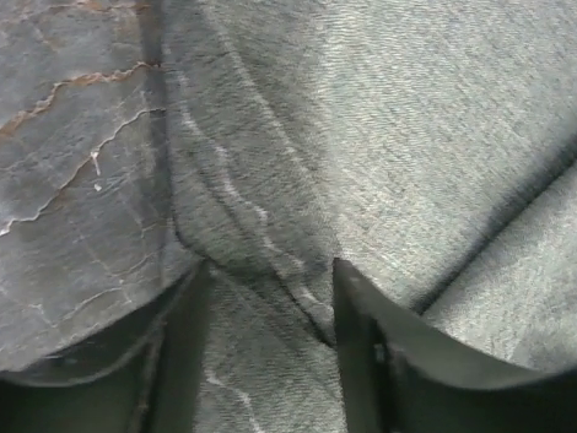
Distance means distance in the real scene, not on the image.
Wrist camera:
Now find how far the spot at pixel (394,249) is from the spot at pixel (421,16).
roughly 8.9 cm

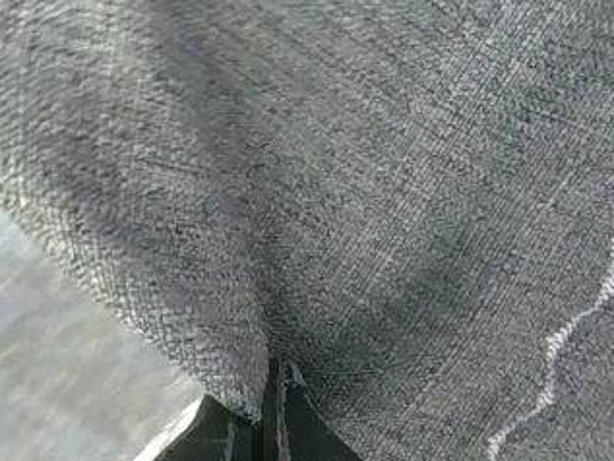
Now find how far the spot at pixel (270,64) is from the spot at pixel (128,245).
roughly 3.9 cm

